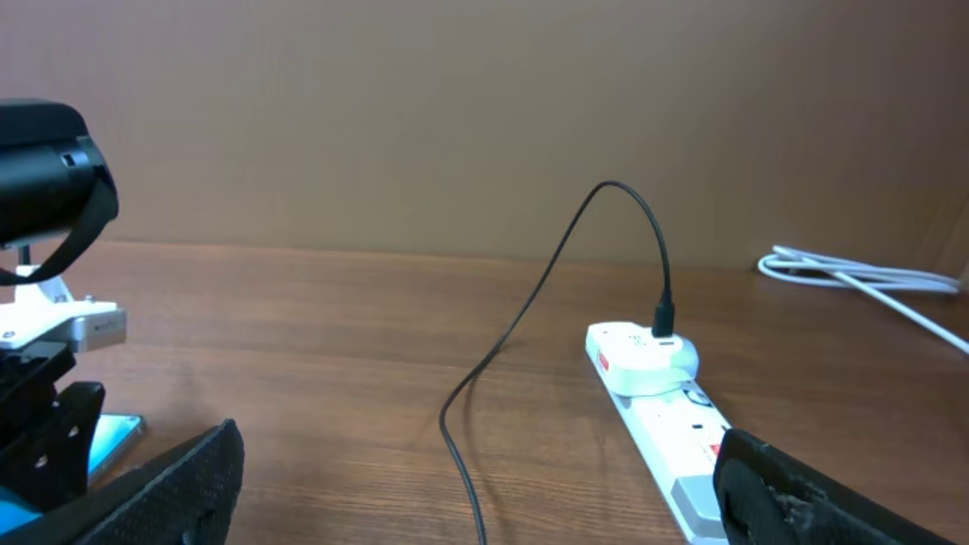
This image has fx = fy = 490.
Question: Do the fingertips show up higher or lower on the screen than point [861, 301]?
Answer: lower

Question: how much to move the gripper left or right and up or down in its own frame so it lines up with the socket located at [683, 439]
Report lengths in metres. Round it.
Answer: 0.13m right, then 0.16m down

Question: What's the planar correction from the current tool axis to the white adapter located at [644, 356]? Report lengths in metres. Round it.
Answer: 0.12m right, then 0.13m down

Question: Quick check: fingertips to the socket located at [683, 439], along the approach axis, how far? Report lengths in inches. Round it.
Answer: 7in

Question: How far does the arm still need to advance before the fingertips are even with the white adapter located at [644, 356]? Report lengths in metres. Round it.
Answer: 0.22m

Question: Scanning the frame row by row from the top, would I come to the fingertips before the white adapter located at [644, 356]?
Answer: no

